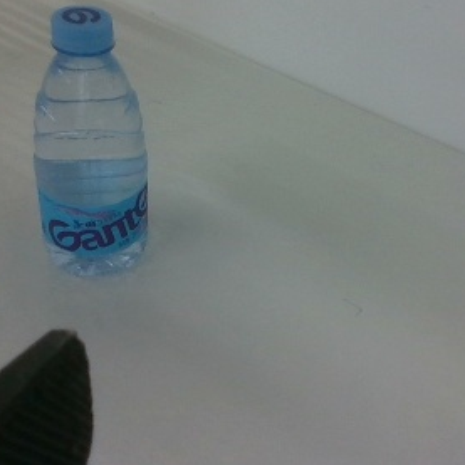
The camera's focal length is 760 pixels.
Planning a pinch grasp: is the blue cap near (81, 24) narrower than the 14 millimetres finger gap? Reply YES or NO.
NO
How wide does the hand have to open to take the bottle near (89, 121)?
~59 millimetres
